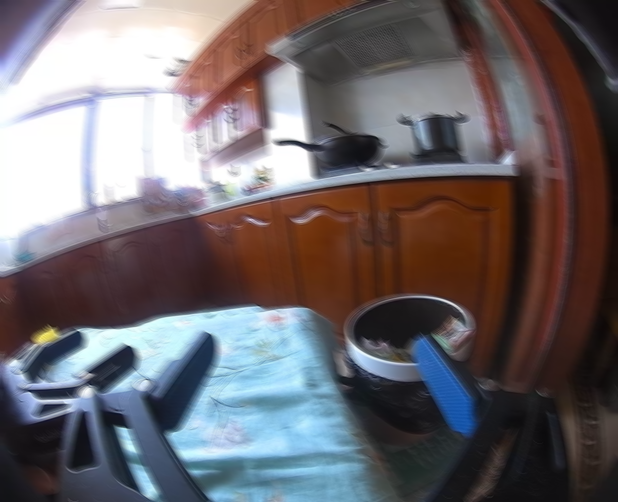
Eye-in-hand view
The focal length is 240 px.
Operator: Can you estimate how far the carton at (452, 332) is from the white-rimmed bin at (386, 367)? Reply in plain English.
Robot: Approximately 9.8 centimeters.
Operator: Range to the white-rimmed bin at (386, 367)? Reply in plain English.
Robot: About 26.9 centimeters.
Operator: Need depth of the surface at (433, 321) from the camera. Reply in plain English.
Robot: The camera is 40.0 centimeters from the surface at (433, 321).
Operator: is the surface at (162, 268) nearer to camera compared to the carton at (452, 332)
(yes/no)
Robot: No.
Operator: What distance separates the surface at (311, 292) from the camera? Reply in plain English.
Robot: 102.6 centimeters from the camera.
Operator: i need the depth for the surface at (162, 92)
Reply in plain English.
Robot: About 157.5 centimeters from the camera.
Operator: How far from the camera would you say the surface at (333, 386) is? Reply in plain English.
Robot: Maybe 26.9 centimeters.
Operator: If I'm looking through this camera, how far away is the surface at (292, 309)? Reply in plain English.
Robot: Somewhere near 50.1 centimeters.
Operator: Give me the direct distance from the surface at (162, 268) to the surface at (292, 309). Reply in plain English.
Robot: Somewhere around 132.7 centimeters.
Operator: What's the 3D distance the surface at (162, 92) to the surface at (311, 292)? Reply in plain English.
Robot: Straight line: 248.4 centimeters.
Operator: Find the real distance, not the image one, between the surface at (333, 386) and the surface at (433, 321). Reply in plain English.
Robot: Around 24.4 centimeters, point to point.
